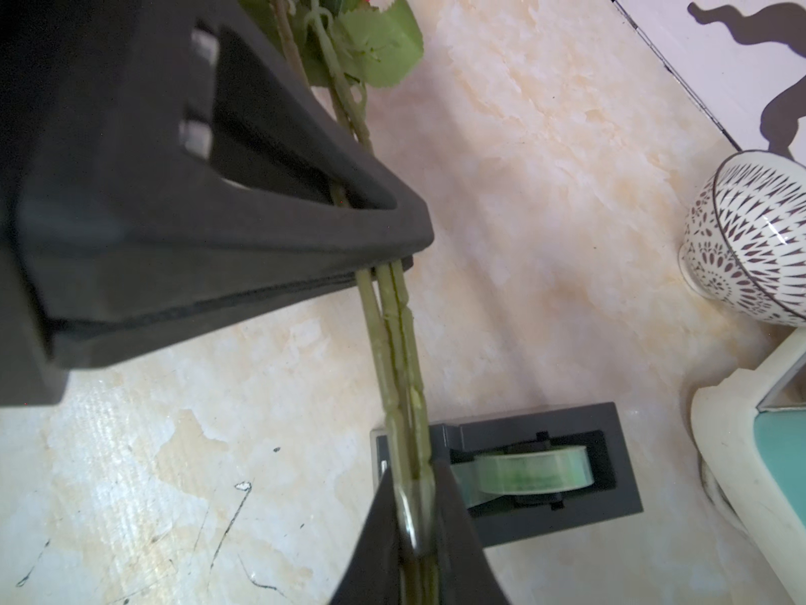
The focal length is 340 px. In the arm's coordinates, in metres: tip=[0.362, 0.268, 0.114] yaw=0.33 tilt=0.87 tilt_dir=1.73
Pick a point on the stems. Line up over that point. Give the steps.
Stems: at (396, 367)
Where the gripper would land: (420, 484)
Gap right in the image ≈ -0.010 m
Gap up in the image ≈ 0.027 m
Image right, in the arm's axes = (cos(yaw), sin(yaw)) = (cos(0.33), sin(0.33)) = (0.946, 0.324)
Image up, in the arm's axes = (-sin(yaw), cos(yaw)) = (-0.324, 0.946)
Move = gap right * image right + gap up * image up = -0.010 * (0.946, 0.324) + 0.027 * (-0.324, 0.946) = (-0.018, 0.022) m
New position = tip + move = (0.362, 0.268) + (-0.018, 0.022) = (0.344, 0.290) m
Length of the move = sqrt((-0.018)^2 + 0.022^2) = 0.028 m
Lined up already (within 0.02 m)? 0.028 >= 0.02, so no
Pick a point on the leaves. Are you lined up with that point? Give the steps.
Leaves: at (381, 48)
Where the gripper would land: (420, 484)
Gap right in the image ≈ -0.020 m
Gap up in the image ≈ 0.140 m
Image right, in the arm's axes = (cos(yaw), sin(yaw)) = (cos(0.33), sin(0.33)) = (0.946, 0.324)
Image up, in the arm's axes = (-sin(yaw), cos(yaw)) = (-0.324, 0.946)
Move = gap right * image right + gap up * image up = -0.020 * (0.946, 0.324) + 0.140 * (-0.324, 0.946) = (-0.064, 0.126) m
New position = tip + move = (0.362, 0.268) + (-0.064, 0.126) = (0.298, 0.394) m
Length of the move = sqrt((-0.064)^2 + 0.126^2) = 0.141 m
Lined up (within 0.02 m)? 0.141 >= 0.02, so no
